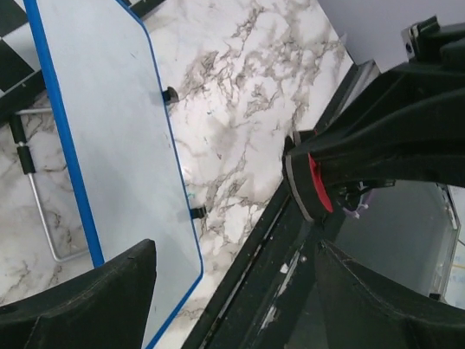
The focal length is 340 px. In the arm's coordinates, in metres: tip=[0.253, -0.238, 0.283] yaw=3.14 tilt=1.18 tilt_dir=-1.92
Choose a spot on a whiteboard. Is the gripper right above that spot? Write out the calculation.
Whiteboard: pixel (94, 48)
Where the gripper would land: (84, 257)
Offset right in the picture ≈ -0.037 m (measured parallel to the ground, though from here the point appears right of the landing spot)
Offset up in the picture ≈ 0.150 m
Picture right, in the arm's axes = (cos(yaw), sin(yaw)) = (cos(3.14), sin(3.14)) = (-1.000, 0.002)
Picture up, in the arm's axes = (-sin(yaw), cos(yaw)) = (-0.002, -1.000)
Move = offset right · picture right + offset up · picture up = -0.037 · (-1.000, 0.002) + 0.150 · (-0.002, -1.000) = (0.037, -0.150) m
New position = tip + move = (0.253, -0.238) + (0.037, -0.150) = (0.290, -0.388) m
Distance to move = √(0.037² + (-0.150)²) = 0.154 m
Lined up (within 0.02 m)? 0.154 ≥ 0.02, so no
